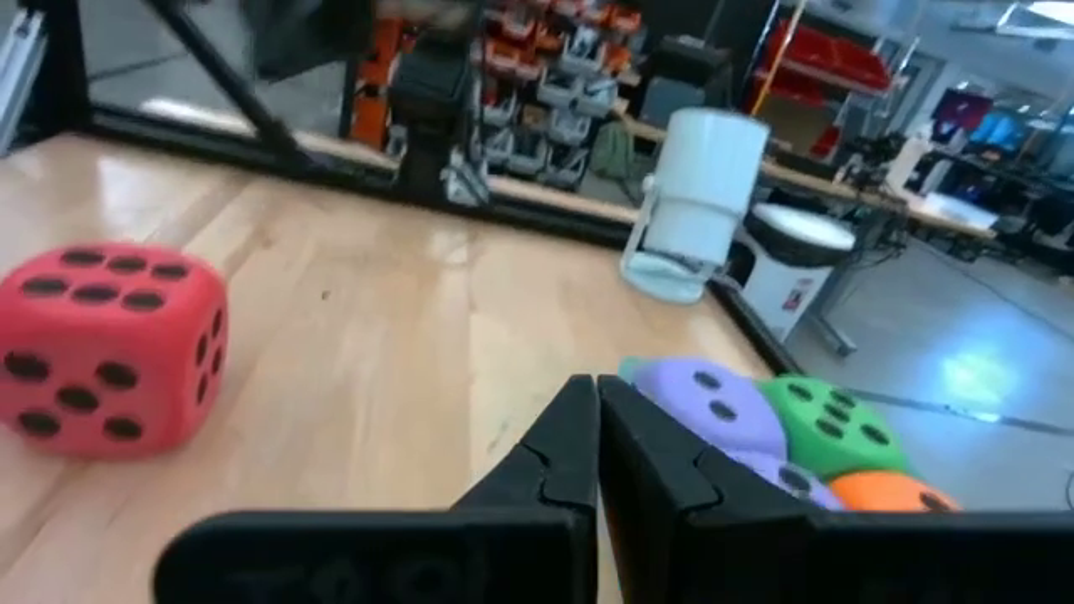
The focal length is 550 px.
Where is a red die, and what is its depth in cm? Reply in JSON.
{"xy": [113, 307], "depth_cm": 24.1}
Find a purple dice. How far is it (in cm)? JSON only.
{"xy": [698, 391], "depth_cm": 31.0}
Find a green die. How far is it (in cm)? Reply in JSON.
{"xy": [841, 437], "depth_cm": 30.8}
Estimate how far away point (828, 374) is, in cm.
238.4
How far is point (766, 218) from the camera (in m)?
2.178
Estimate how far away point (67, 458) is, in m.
0.260
